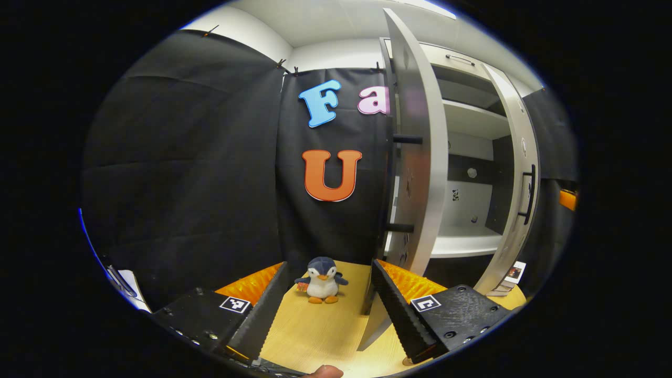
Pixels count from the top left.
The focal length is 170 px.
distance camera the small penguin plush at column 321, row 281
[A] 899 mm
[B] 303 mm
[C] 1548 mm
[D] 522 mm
[D]
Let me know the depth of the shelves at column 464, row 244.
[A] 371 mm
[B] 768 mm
[A]
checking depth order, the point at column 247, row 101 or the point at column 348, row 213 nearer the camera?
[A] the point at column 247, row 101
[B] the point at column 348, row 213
[A]
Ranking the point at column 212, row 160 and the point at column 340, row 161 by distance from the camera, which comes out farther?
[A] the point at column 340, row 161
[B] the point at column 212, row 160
[A]
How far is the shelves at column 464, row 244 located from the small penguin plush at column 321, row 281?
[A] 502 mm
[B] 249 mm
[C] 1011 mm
[A]
